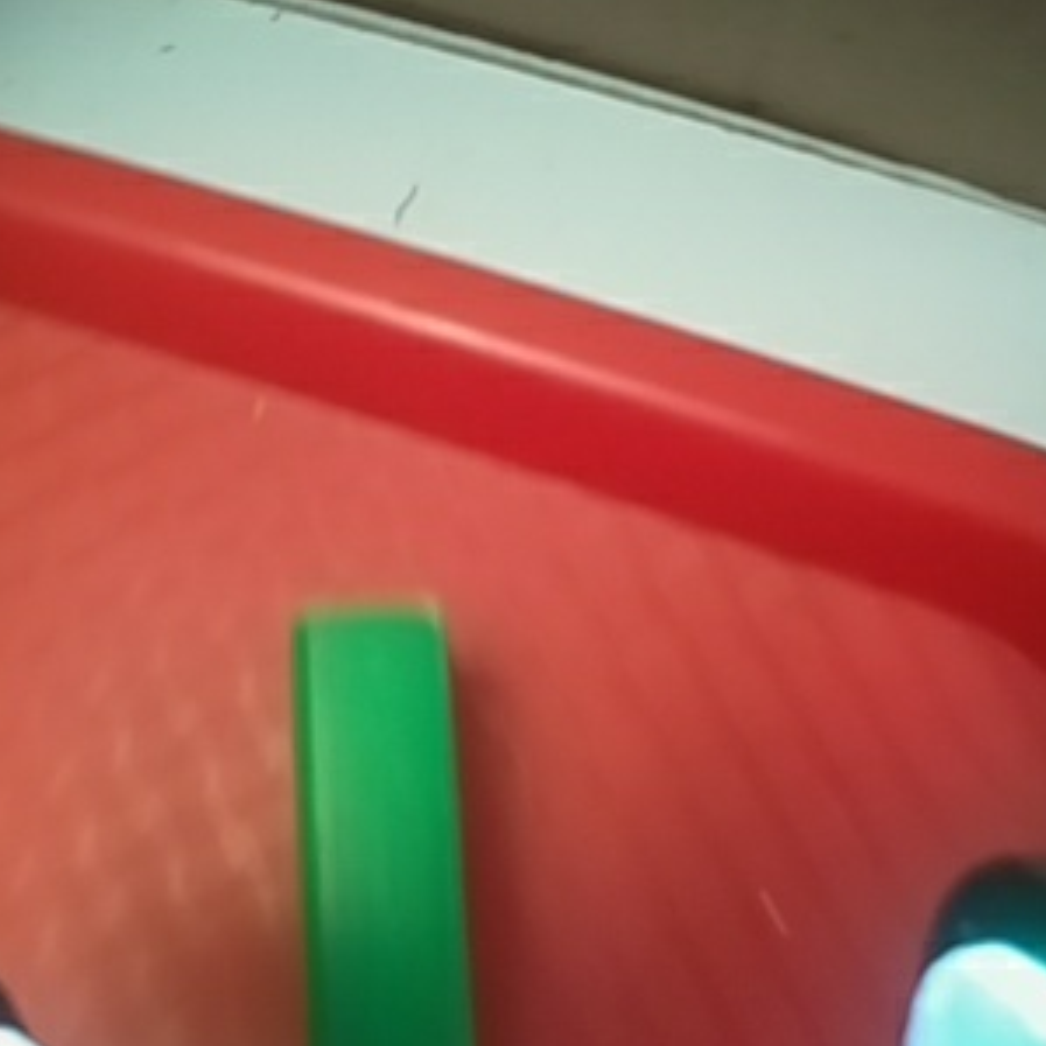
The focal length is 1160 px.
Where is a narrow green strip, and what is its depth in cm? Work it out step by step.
Position in the image: (393, 942)
Endpoints: (307, 958), (468, 949)
Span in the image = √((468 − 307)² + (958 − 949)²) = 161 px
Real span ≈ 1.4 cm
Depth = focal length × real span ÷ span in the image = 1160 × 1.4 ÷ 161 = 10.1 cm
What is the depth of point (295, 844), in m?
0.132
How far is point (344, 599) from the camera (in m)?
0.138
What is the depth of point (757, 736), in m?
0.136
